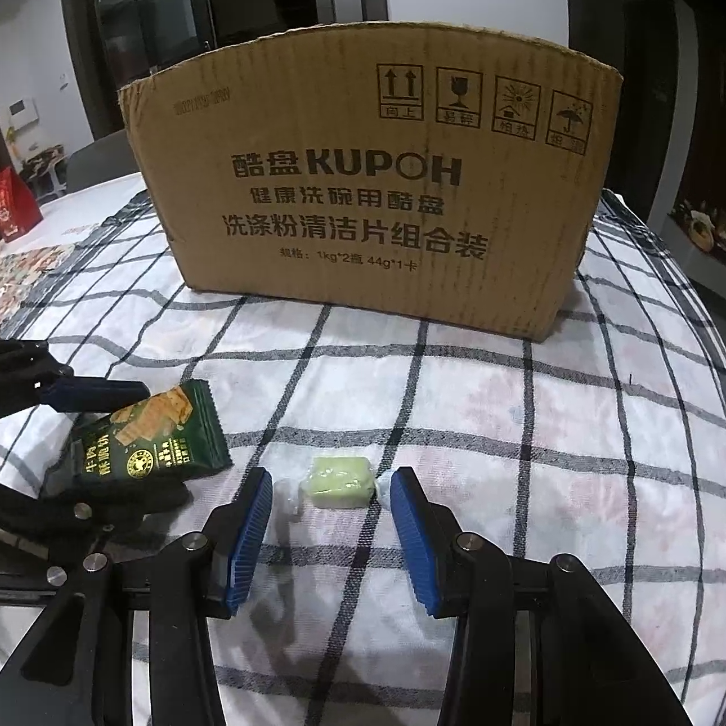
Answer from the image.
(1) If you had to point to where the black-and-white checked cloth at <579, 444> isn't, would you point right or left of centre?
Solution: left
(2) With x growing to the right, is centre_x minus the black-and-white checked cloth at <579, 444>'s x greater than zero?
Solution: no
